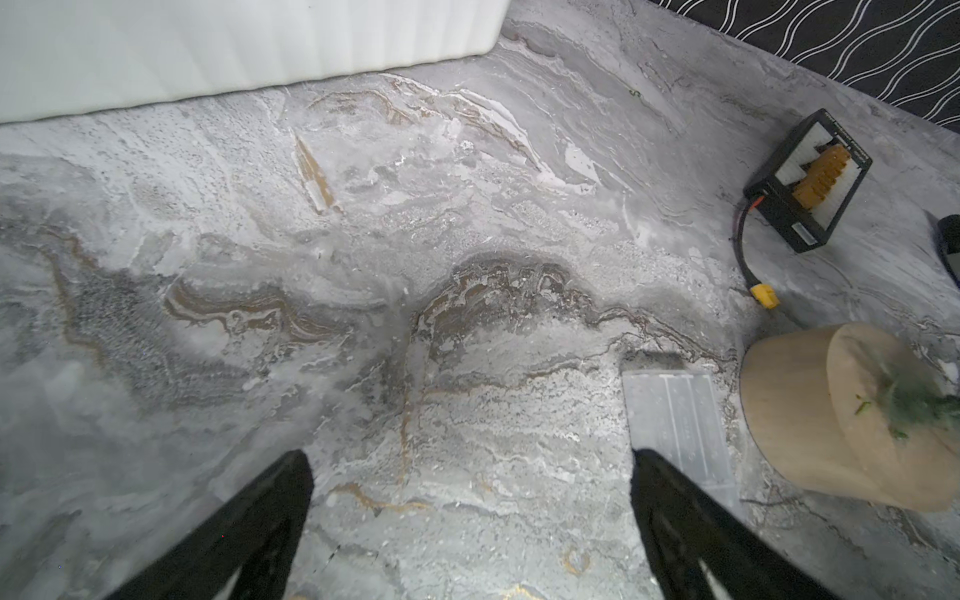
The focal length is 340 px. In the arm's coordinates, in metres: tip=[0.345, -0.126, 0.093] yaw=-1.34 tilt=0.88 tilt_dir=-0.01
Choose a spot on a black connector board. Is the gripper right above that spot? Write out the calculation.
Black connector board: pixel (805, 226)
Where the gripper would land: (429, 452)
Offset right in the image ≈ 0.293 m
Offset up in the image ≈ 0.150 m
Image right, in the arm's axes = (cos(yaw), sin(yaw)) = (cos(-1.34), sin(-1.34)) = (0.229, -0.973)
Image up, in the arm's axes = (-sin(yaw), cos(yaw)) = (0.973, 0.229)
Move = offset right * image right + offset up * image up = 0.293 * (0.229, -0.973) + 0.150 * (0.973, 0.229) = (0.213, -0.251) m
New position = tip + move = (0.345, -0.126) + (0.213, -0.251) = (0.558, -0.377) m
Length of the move = sqrt(0.213^2 + (-0.251)^2) = 0.329 m
Lined up (within 0.02 m)? 0.329 >= 0.02, so no
